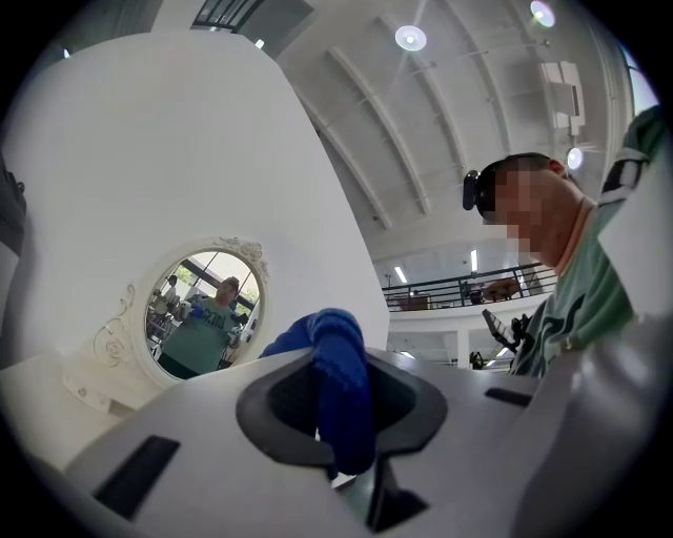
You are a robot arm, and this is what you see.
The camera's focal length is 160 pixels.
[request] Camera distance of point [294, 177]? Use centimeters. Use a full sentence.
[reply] The estimated depth of point [294, 177] from the camera is 105.4 centimeters.
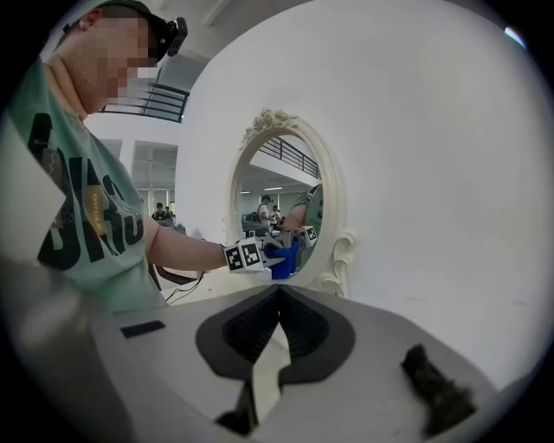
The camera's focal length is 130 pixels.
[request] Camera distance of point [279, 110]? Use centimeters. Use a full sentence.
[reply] The estimated depth of point [279, 110] from the camera is 36.3 centimeters.
